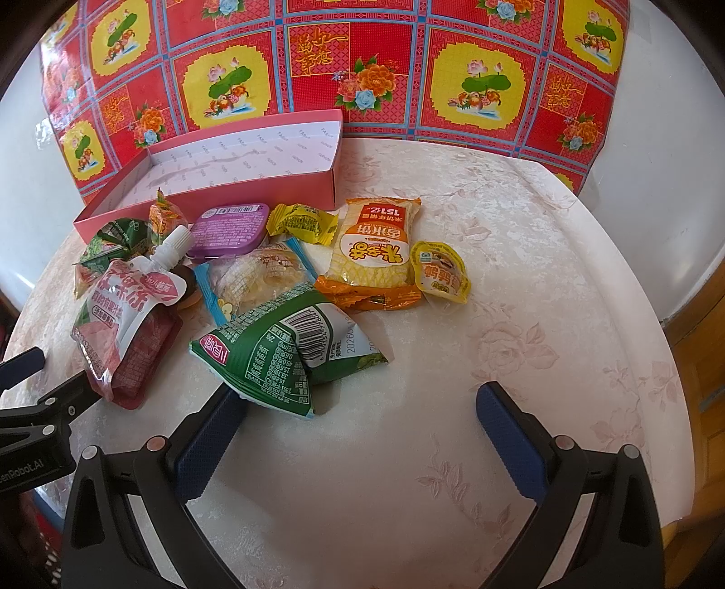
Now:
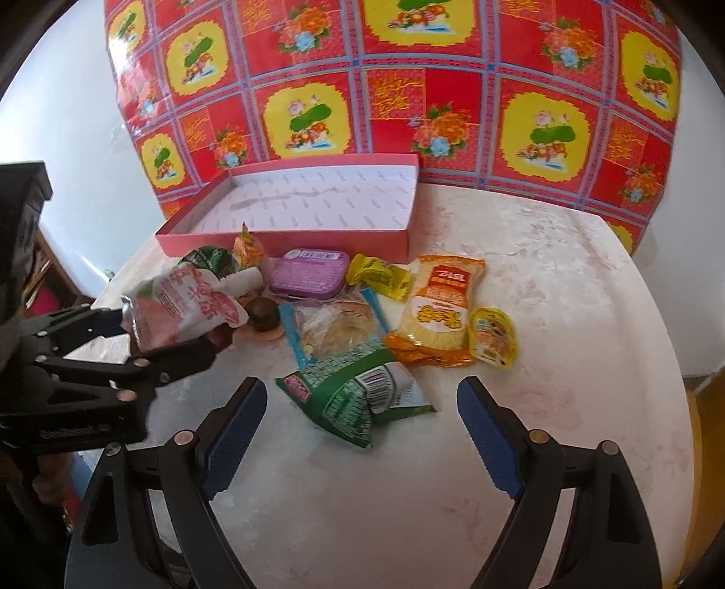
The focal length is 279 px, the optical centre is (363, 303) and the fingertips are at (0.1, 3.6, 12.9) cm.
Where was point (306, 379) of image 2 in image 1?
[222, 335]
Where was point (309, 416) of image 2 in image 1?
[231, 380]
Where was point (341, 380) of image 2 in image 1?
[263, 328]
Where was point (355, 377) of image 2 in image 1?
[279, 321]
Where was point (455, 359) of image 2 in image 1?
[400, 298]
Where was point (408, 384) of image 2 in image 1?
[347, 328]
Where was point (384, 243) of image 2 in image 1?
[306, 187]
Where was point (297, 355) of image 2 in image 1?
[216, 319]
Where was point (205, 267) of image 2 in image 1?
[121, 241]
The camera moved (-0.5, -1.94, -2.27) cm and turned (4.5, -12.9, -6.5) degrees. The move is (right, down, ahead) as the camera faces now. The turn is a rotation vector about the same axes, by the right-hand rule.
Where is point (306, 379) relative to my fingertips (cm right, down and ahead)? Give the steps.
Same point in image 1: (222, 335)
Lens distortion: large, but it mostly cancels out here
Corrected for the turn = (222, 335) rotated by (-4.5, 12.9, 6.5) degrees = (289, 342)
Disparity in y = 342 - 379 = -37 px
Pixels from centre = 342 - 303 = 39 px
Depth = (focal length * move down - pixels from centre * move ahead) / disparity = (279 * (-1.94) - 39 * (-2.27)) / (-37) = (-541.26 - (-88.53)) / (-37) = -452.73 / (-37) = 12.2 cm
Right of the camera: about -2.6 cm
Down from the camera: about 3.5 cm
From the fingertips = (right, down, depth) - fingertips = (-2.6, 3.5, 12.2) - (0.1, 3.6, 12.9) = (-2.7, -0.1, -0.7) cm
If I closed now, would that point be between the fingertips? maybe
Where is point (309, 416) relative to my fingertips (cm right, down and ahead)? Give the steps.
Same point in image 1: (231, 380)
Lens distortion: too large to triangulate
Depth: about 12.1 cm
Right of the camera: about -2.5 cm
Down from the camera: about 5.3 cm
From the fingertips = (right, down, depth) - fingertips = (-2.5, 5.3, 12.1) - (0.1, 3.6, 12.9) = (-2.6, 1.7, -0.8) cm
If I closed now, would that point be between the fingertips? maybe
